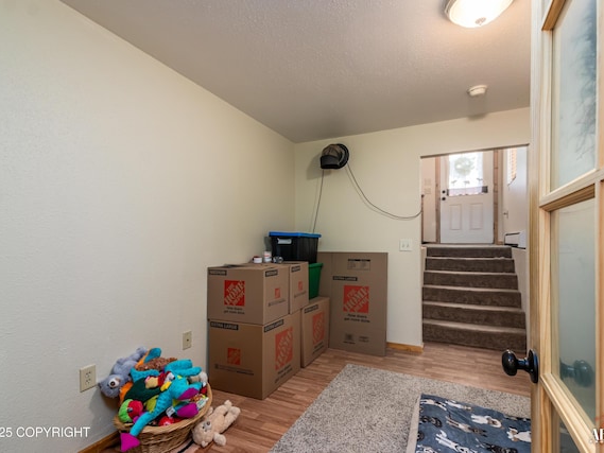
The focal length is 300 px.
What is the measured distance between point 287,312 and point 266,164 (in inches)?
58.8

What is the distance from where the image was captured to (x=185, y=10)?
1495 millimetres

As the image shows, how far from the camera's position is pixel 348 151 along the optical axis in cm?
324

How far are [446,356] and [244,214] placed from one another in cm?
232

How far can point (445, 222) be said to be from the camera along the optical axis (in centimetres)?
545

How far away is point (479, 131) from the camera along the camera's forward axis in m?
2.70

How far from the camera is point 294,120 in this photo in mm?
2866

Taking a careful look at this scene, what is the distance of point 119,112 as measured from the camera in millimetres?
1722

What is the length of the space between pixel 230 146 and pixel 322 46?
45.6 inches

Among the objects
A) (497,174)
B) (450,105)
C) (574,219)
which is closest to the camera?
(574,219)

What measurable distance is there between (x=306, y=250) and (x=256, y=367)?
3.83 feet

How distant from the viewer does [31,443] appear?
4.49 feet

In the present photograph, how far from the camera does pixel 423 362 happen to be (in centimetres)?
266

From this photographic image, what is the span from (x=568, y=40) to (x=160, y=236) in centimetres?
203

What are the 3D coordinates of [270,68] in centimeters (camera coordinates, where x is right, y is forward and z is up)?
(-21, 199, 105)

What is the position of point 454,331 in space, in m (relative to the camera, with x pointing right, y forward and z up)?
(1.61, 3.07, -1.11)

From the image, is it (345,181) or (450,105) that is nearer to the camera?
(450,105)

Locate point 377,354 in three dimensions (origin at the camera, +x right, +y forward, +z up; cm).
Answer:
(72, 282, -123)

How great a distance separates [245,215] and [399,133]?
1.77 metres

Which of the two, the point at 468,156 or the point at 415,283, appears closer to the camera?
the point at 415,283

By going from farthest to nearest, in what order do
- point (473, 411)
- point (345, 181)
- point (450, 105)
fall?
point (345, 181), point (450, 105), point (473, 411)

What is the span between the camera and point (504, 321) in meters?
3.07

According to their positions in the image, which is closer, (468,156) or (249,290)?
(249,290)
